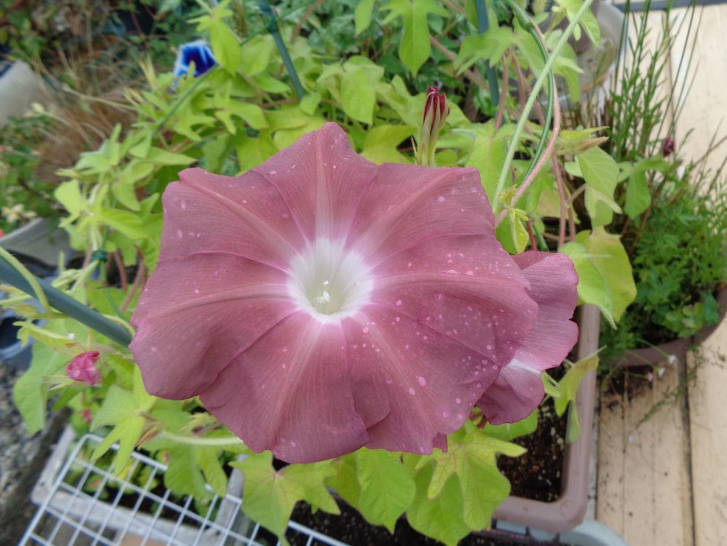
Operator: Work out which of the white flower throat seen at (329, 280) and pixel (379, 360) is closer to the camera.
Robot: Pixel (379, 360), it seems.
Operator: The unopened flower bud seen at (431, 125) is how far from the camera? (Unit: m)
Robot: Its depth is about 0.262 m.
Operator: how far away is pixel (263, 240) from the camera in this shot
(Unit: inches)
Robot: Around 9.9 in.
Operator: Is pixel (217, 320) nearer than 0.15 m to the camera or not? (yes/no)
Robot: no
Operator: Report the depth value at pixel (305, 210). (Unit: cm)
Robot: 26.0 cm or so.
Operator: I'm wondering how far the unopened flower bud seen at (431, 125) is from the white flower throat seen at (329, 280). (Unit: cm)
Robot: Roughly 6.5 cm.
